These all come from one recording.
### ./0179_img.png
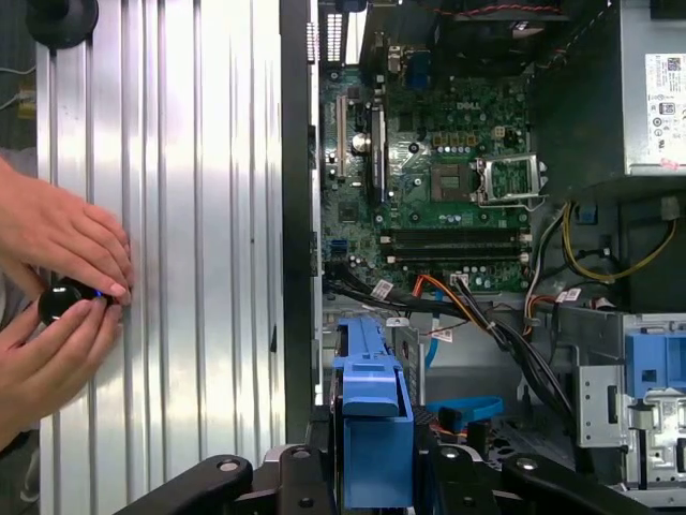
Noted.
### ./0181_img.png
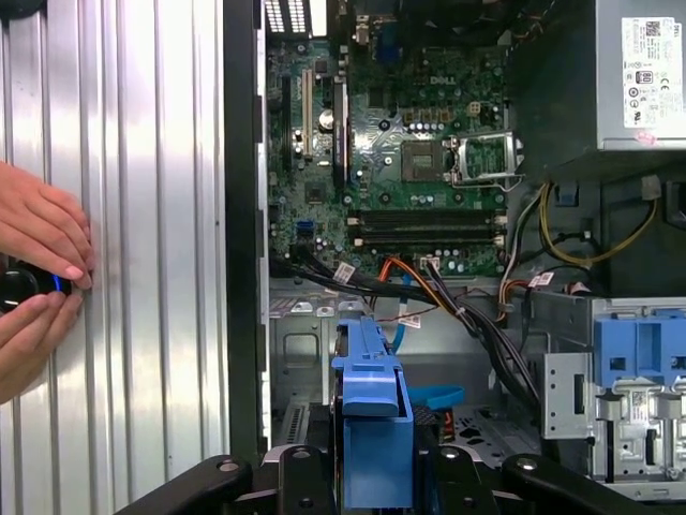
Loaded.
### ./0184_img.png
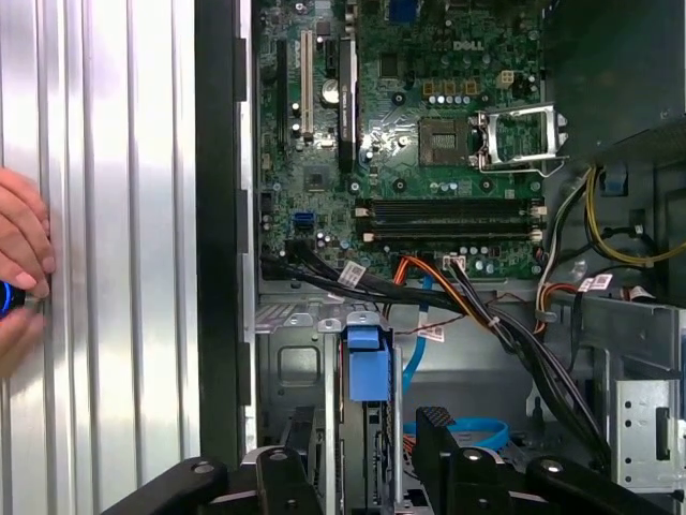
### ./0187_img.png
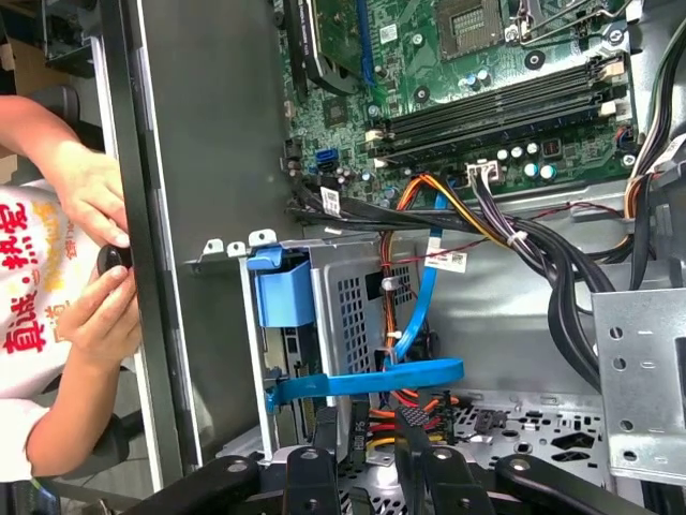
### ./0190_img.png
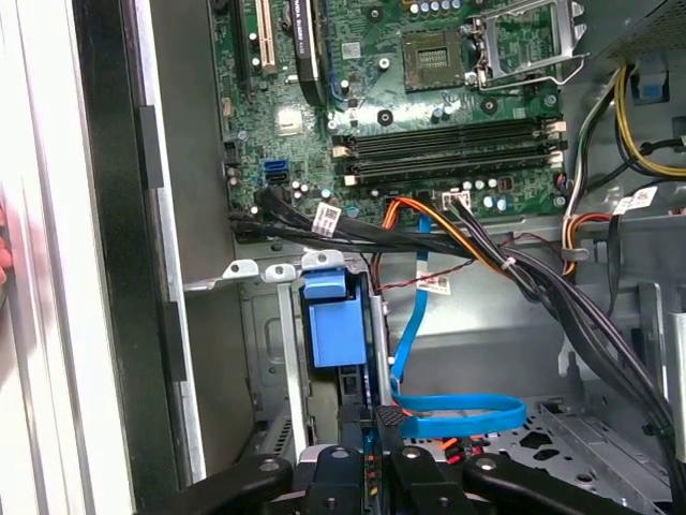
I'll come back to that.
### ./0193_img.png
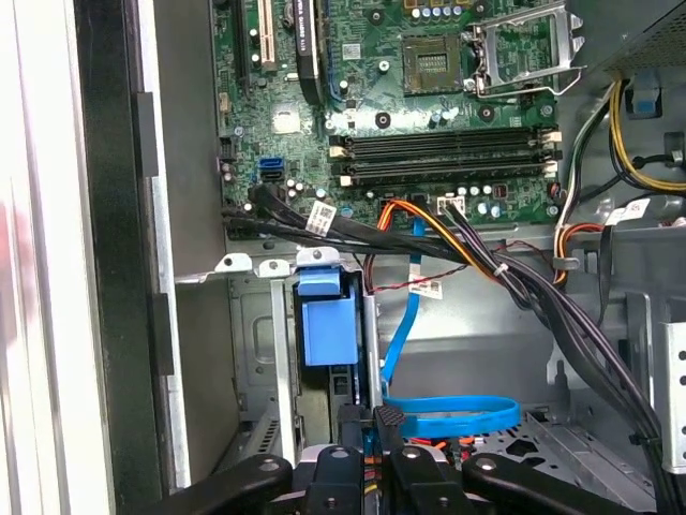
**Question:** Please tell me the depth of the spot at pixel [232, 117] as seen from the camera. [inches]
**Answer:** It's about 12.2 inches away.

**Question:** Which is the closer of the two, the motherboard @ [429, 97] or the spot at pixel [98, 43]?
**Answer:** That's the spot at pixel [98, 43].

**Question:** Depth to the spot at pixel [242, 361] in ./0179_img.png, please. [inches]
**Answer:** Somewhere near 18.4 inches.

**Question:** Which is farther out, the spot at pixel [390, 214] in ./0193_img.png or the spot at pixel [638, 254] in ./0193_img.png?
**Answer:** The spot at pixel [390, 214] in ./0193_img.png.

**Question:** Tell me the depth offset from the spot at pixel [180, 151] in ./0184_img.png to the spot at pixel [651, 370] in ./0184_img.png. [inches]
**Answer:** Approximately -5.4 inches.

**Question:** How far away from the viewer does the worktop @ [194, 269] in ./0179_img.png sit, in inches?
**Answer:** Around 18.4 inches.

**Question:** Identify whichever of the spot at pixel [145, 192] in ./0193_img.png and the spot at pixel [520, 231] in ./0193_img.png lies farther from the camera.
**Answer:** My answer is the spot at pixel [520, 231] in ./0193_img.png.

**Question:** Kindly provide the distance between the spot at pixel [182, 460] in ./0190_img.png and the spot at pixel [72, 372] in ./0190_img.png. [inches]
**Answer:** About 9.5 inches, straight-line.

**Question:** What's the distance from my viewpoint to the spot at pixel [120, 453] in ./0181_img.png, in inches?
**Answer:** That's 17.8 inches.

